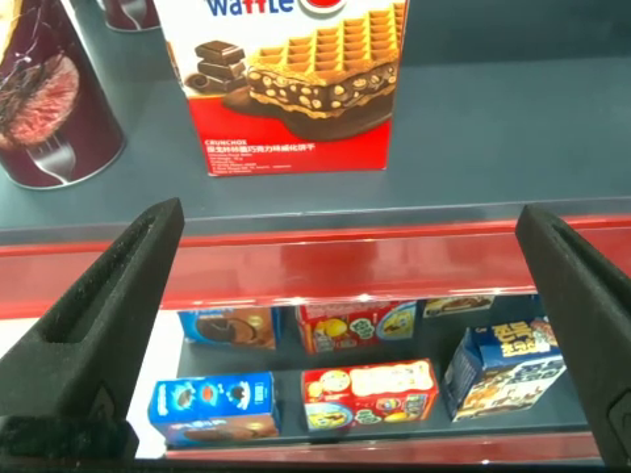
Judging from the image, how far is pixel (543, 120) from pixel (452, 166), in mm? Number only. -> 72
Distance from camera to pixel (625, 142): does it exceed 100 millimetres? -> yes
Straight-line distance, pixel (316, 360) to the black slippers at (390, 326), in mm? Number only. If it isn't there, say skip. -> skip
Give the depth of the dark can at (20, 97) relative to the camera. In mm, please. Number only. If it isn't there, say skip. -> 198
